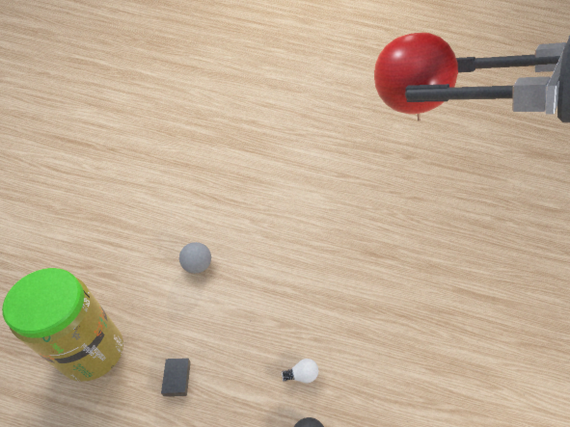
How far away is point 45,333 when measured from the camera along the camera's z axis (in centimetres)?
44.7

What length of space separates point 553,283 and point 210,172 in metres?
0.553

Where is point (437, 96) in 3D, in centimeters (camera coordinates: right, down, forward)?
(12.4, -9.5, 36.3)

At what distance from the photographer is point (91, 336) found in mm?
496

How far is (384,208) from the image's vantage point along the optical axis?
71.8 centimetres

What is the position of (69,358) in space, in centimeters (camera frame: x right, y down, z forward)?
(-22.3, 15.1, 49.5)

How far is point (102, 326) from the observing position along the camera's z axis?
1.687 ft

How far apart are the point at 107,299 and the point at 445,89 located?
497mm

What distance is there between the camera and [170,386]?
54.2cm

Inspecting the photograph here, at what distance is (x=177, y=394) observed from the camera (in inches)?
21.49

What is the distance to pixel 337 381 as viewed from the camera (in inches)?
22.06

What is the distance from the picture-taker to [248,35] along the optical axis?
38.72 inches

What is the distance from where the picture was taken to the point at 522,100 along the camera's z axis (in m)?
0.317

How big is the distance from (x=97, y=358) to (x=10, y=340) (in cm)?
14.5

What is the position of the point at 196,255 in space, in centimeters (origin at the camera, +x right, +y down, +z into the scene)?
(-11.6, 5.6, 61.8)
